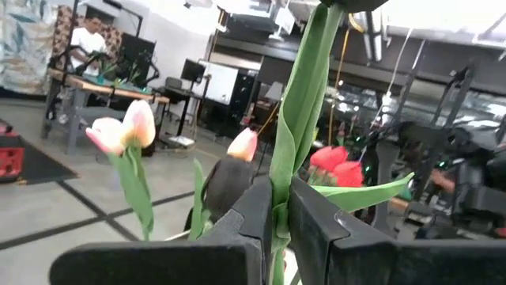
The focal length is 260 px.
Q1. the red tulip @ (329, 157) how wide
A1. 44 millimeters

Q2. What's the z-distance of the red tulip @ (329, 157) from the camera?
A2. 425 millimeters

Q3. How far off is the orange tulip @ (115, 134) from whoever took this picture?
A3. 272 millimeters

